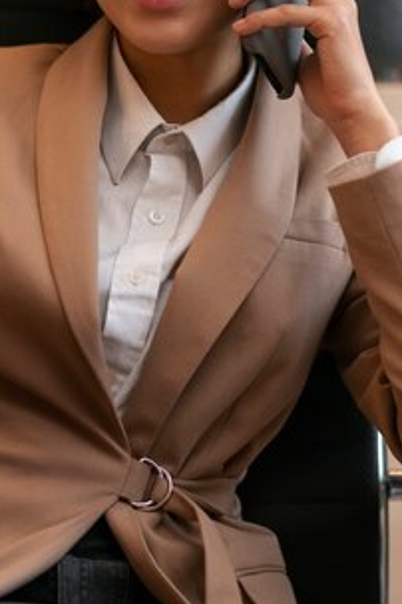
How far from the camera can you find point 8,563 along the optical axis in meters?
1.49

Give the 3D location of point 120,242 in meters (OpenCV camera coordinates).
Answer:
(-0.07, -0.05, 1.61)

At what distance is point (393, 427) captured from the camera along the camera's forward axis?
160cm

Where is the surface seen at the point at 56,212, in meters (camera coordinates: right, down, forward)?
(-0.12, -0.07, 1.57)

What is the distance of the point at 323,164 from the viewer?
1.68 meters

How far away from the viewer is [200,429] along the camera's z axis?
1.59 m

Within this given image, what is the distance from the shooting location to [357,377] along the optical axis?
5.44 feet

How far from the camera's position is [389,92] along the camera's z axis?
2369 mm

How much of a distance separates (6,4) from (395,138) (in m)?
0.44

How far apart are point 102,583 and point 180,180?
0.34m

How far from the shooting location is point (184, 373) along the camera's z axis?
1560 mm

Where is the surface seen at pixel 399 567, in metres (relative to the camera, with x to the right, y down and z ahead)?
(0.25, 0.33, 2.47)

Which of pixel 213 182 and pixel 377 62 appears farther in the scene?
pixel 377 62

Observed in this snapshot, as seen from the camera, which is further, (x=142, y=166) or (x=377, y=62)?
(x=377, y=62)

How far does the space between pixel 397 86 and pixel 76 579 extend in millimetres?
1035

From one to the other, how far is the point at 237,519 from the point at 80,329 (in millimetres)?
228

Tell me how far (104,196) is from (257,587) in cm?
34

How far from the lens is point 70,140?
5.26ft

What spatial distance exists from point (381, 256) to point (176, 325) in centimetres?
17

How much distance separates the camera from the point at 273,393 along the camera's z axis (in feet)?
5.32

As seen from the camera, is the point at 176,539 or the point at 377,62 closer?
the point at 176,539
